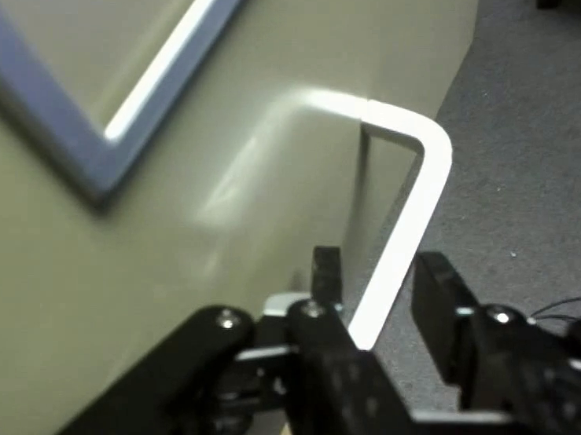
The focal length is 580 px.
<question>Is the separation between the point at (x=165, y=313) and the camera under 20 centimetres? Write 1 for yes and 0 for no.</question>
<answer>1</answer>
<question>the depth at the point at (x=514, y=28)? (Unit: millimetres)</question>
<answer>~1693 millimetres.</answer>
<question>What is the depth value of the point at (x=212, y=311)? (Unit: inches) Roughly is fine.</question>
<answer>~5 inches.</answer>
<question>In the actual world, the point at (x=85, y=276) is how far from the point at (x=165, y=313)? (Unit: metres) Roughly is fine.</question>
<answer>~0.03 metres.</answer>
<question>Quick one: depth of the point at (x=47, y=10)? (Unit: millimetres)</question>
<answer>~105 millimetres.</answer>
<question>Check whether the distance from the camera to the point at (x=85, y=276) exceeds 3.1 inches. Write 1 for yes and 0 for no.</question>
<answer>1</answer>
